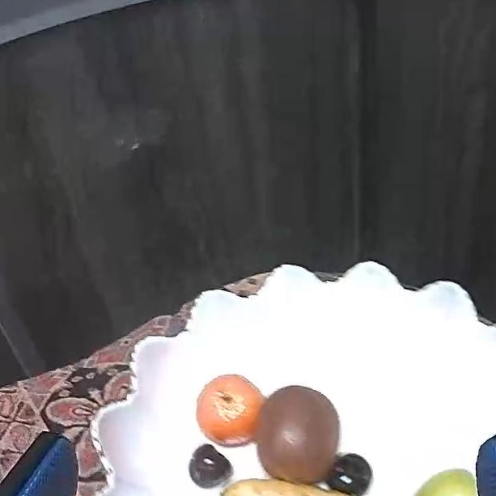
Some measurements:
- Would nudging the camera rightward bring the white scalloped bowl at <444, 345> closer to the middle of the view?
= yes
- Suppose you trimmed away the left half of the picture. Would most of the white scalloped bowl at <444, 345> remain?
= yes
